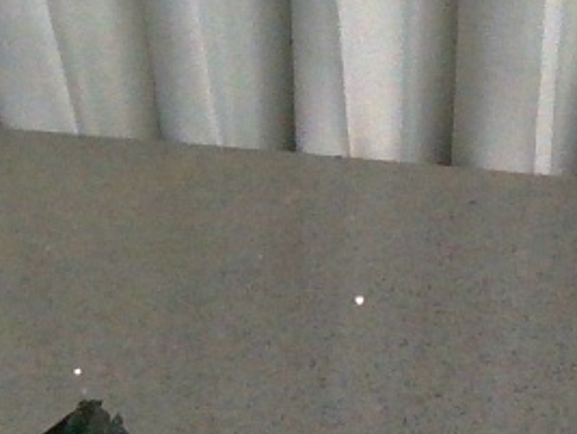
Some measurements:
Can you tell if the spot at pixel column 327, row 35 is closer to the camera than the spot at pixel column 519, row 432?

Nope

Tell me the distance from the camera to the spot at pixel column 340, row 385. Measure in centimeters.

It's roughly 47 cm from the lens.

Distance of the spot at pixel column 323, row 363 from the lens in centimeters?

I'd estimate 49 cm.

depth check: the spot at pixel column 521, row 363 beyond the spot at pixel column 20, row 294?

Nope

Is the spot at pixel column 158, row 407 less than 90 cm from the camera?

Yep

